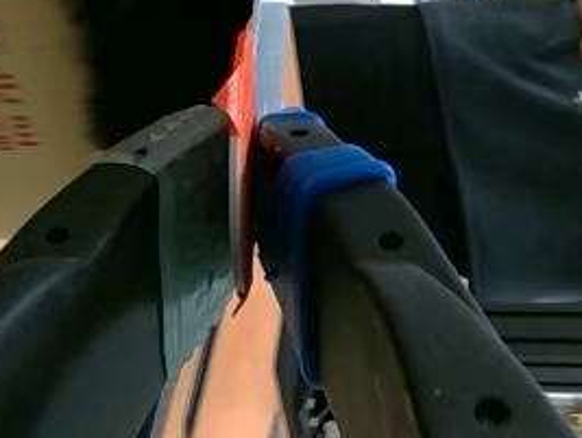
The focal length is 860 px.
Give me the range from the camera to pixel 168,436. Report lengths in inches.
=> 18.5 inches.
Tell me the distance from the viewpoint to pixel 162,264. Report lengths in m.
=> 0.101 meters.
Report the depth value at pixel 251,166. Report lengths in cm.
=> 11.7 centimeters.
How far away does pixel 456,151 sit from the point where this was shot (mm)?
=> 1062 millimeters.
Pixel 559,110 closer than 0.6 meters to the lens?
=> No.
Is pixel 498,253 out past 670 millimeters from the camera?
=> Yes.
